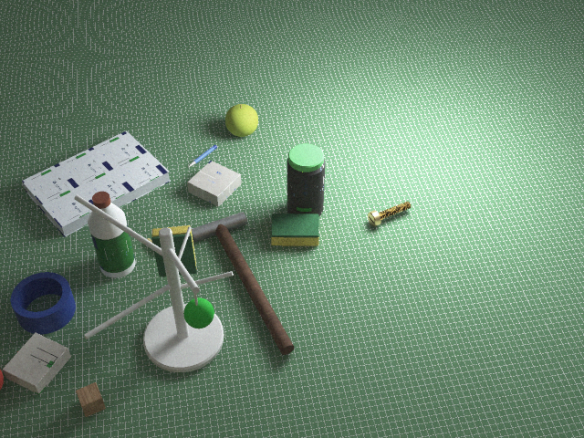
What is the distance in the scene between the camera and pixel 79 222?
1525mm

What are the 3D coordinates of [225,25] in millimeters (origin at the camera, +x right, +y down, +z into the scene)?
(-173, -508, 2035)

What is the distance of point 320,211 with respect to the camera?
154.1cm

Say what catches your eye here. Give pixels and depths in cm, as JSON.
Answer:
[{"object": "ball", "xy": [199, 313], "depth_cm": 107.0}, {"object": "bolt", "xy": [388, 213], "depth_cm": 153.5}]

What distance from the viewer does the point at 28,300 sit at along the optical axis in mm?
1400

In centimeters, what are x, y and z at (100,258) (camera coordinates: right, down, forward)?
(-34.9, 7.2, 141.7)

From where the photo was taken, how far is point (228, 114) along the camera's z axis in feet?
5.54

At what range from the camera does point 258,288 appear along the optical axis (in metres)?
1.40

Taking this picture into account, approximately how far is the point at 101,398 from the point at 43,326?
19.5cm

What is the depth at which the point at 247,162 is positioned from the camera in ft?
5.47

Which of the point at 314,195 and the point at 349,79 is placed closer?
the point at 314,195

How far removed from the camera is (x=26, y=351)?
51.27 inches

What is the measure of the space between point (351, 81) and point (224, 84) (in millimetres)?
306

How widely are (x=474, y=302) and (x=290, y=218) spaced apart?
14.96 inches

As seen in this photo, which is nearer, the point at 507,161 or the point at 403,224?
the point at 403,224

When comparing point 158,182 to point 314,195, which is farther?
point 158,182

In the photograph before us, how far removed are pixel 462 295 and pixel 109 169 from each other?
29.74 inches

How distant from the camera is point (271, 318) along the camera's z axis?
1351 mm
